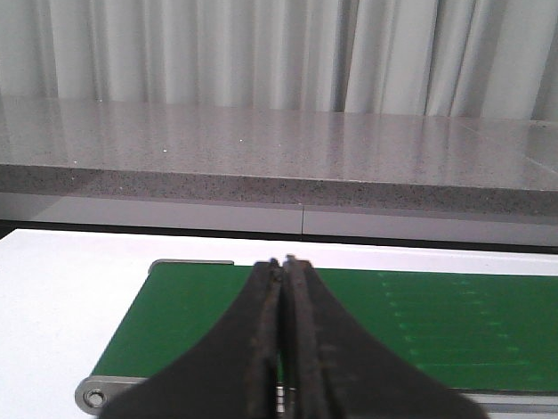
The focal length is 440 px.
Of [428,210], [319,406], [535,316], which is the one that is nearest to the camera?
[319,406]

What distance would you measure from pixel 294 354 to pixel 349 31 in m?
1.202

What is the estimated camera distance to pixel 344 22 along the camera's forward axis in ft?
3.747

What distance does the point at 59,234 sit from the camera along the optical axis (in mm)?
632

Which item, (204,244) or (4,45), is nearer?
(204,244)

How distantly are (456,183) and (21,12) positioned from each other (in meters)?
1.086

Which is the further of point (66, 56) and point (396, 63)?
point (396, 63)

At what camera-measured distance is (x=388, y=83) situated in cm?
120.7

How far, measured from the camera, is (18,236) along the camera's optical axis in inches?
24.57

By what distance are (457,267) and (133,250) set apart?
17.07 inches

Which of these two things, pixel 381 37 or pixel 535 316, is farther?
pixel 381 37

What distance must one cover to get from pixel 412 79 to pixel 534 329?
0.964 meters

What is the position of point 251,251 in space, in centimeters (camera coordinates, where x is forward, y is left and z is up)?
(59.9, 3.8, -5.8)

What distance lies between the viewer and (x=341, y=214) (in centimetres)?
62.4

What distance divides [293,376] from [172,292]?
31.3cm

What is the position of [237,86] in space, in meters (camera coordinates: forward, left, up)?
(1.164, 0.113, 0.330)

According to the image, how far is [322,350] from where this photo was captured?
0.248ft

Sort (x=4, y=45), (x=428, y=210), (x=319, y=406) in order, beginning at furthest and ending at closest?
(x=4, y=45), (x=428, y=210), (x=319, y=406)

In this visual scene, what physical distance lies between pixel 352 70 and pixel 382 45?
0.344 ft

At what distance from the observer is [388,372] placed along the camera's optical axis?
0.069 m

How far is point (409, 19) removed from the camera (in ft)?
3.710

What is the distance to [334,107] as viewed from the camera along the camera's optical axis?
1.244m

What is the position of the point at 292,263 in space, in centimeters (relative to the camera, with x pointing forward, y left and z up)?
(11.6, -0.4, -1.4)
